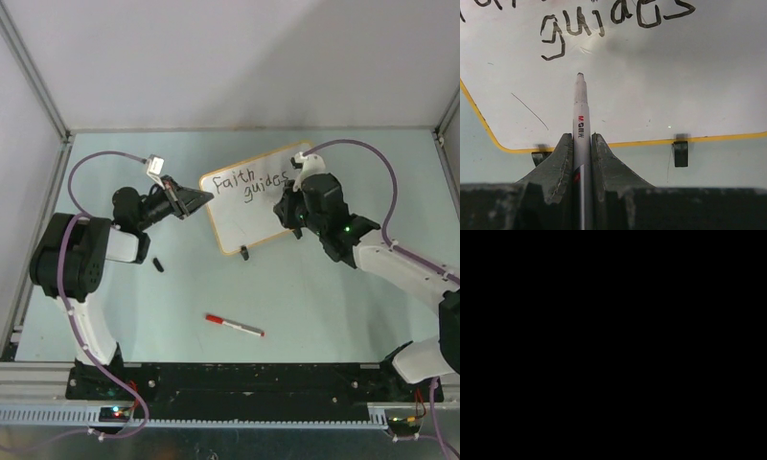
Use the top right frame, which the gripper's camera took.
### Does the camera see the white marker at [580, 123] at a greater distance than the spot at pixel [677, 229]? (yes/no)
yes

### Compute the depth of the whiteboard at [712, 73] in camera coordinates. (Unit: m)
The whiteboard at [712, 73] sits about 0.218 meters away.

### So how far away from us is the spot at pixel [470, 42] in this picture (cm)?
It's roughly 20.6 centimeters from the lens.

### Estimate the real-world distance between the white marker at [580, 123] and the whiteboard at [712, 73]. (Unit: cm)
Looks like 13.3 centimeters.

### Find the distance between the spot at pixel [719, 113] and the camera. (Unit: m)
It's 0.243 meters away.

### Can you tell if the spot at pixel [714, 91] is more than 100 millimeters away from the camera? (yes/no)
yes

